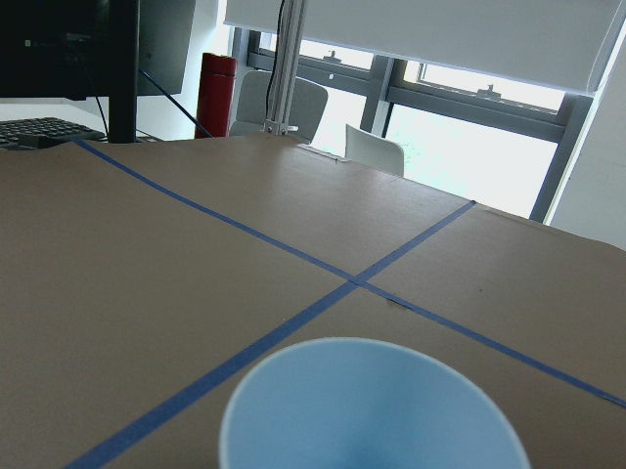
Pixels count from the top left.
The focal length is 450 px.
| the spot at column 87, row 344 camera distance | 24.2 cm. |
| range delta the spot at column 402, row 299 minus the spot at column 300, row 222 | -11.2 cm. |
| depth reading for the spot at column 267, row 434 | 17.1 cm. |
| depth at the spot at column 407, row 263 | 43.0 cm. |
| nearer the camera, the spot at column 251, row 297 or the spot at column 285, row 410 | The spot at column 285, row 410. |
